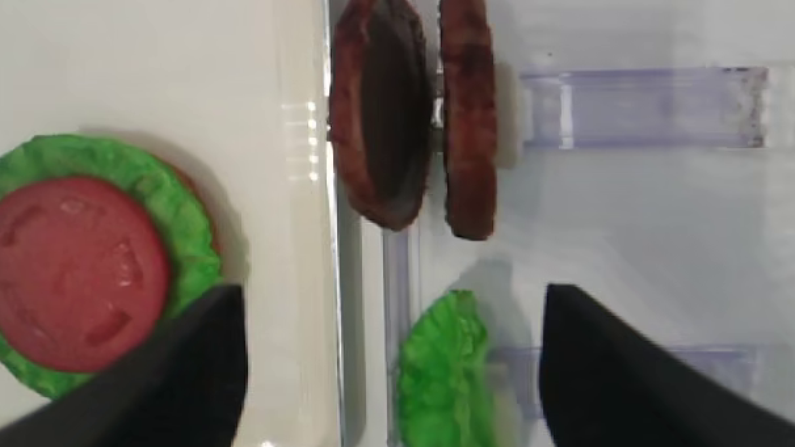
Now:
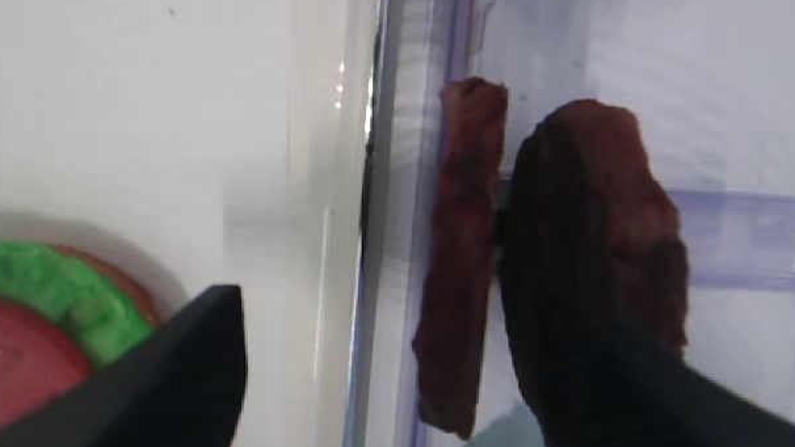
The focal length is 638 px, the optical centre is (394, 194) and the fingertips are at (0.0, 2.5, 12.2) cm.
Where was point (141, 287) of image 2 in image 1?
[186, 177]
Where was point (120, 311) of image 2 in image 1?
[167, 180]
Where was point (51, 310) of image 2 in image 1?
[123, 182]
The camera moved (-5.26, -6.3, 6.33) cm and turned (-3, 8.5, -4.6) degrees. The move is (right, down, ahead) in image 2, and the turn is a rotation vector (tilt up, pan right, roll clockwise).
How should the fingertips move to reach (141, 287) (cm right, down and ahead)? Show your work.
Match in image 1: (186, 177)
Lens distortion: small
Corrected for the turn = (186, 177) rotated by (3, -8.5, 4.6) degrees = (78, 120)
Parallax in y = 120 - 287 = -167 px
Pixels from centre = 120 - 194 = -74 px
Depth = (focal length * move down - pixels from centre * move ahead) / parallax = (638 * (-6.3) - (-74) * 6.33) / (-167) = (-4019.4 - (-468.42)) / (-167) = -3550.98 / (-167) = 21.3 cm
Right of the camera = (x - centre x) * depth / focal length = (141 - 394) * 21.3 / 638 = -8.4 cm
Down from the camera = (y - centre y) * depth / focal length = (287 - 194) * 21.3 / 638 = 3.1 cm
Offset = (right, down, depth) - fingertips = (-8.4, 3.1, 21.3) - (0.0, 2.5, 12.2) = (-8.4, 0.6, 9.1) cm
If I closed now, would that point be between the fingertips? no
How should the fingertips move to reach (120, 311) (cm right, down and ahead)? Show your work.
Match in image 1: (167, 180)
Lens distortion: small
Corrected for the turn = (167, 180) rotated by (3, -8.5, 4.6) degrees = (56, 121)
Parallax in y = 121 - 311 = -190 px
Pixels from centre = 121 - 194 = -73 px
Depth = (focal length * move down - pixels from centre * move ahead) / parallax = (638 * (-6.3) - (-73) * 6.33) / (-190) = (-4019.4 - (-462.09)) / (-190) = -3557.31 / (-190) = 18.7 cm
Right of the camera = (x - centre x) * depth / focal length = (120 - 394) * 18.7 / 638 = -8.0 cm
Down from the camera = (y - centre y) * depth / focal length = (311 - 194) * 18.7 / 638 = 3.4 cm
Offset = (right, down, depth) - fingertips = (-8.0, 3.4, 18.7) - (0.0, 2.5, 12.2) = (-8.0, 0.9, 6.5) cm
If I closed now, would that point be between the fingertips? no
